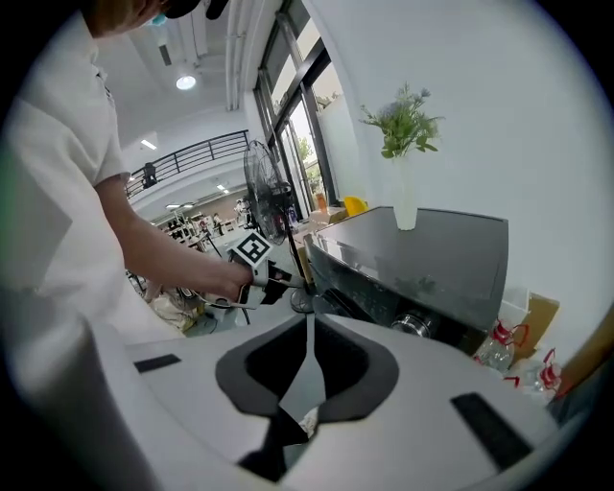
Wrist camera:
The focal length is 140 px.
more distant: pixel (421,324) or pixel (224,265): pixel (224,265)
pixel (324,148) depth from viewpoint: 1856 millimetres
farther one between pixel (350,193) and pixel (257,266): pixel (350,193)
